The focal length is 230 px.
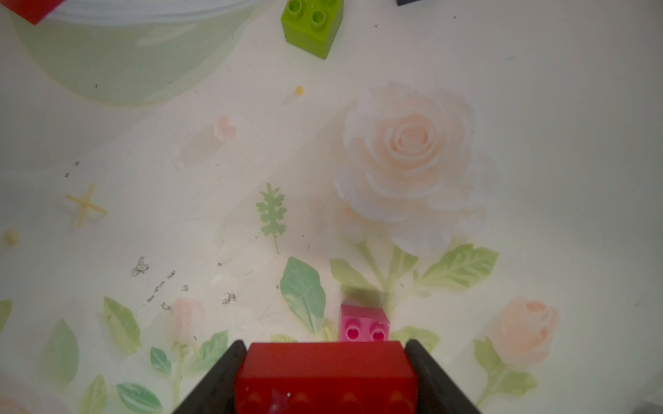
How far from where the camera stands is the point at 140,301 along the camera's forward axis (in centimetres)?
18.1

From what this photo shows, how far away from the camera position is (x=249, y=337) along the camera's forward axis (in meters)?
0.179

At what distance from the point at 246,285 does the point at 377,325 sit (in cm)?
10.0

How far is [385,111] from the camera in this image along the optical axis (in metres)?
0.174

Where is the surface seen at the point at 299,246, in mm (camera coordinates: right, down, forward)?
(-20, 22, 177)

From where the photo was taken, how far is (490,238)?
6.82 inches

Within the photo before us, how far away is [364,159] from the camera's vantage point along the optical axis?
0.573 feet

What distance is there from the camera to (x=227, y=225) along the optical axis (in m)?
0.178

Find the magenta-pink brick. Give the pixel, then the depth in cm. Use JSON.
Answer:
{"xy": [364, 324], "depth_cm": 15.9}

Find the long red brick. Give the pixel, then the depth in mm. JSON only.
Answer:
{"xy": [325, 376], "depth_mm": 75}

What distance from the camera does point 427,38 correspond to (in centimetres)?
17.2

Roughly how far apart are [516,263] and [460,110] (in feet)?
0.374

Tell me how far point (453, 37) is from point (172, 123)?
8.66 inches

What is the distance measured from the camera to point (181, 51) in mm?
177

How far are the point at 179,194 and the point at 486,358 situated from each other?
0.262 meters

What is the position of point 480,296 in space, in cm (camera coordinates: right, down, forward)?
(11.6, 5.6, 17.4)
